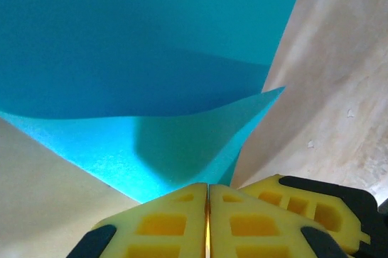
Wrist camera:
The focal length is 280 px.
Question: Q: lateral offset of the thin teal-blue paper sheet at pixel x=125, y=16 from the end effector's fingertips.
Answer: 0.021m left

